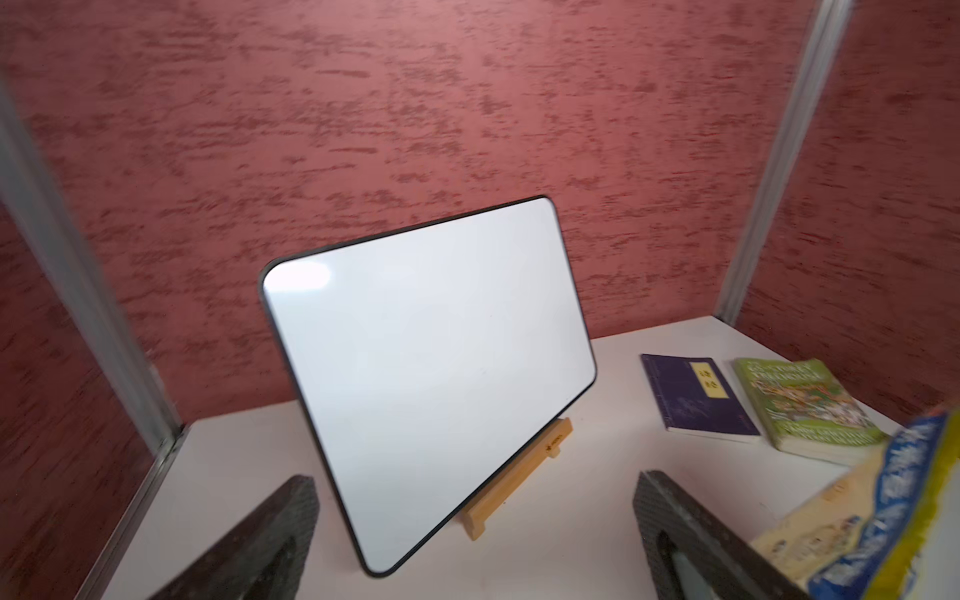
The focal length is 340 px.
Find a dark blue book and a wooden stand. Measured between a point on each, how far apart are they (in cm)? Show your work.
Dark blue book: at (701, 409), depth ≈ 55.7 cm
Wooden stand: at (491, 496), depth ≈ 38.1 cm
Gap in the image plane ≈ 35.8 cm
Depth gap = 55.7 − 38.1 = 17.6 cm
Straight-line distance = √(gap in the image plane² + depth gap²) = √(35.8² + 17.6²) = 39.9 cm
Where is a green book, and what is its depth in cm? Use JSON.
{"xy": [815, 421], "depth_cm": 50.9}
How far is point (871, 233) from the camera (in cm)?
60.0
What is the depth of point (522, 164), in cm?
55.8
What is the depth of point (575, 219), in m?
0.634
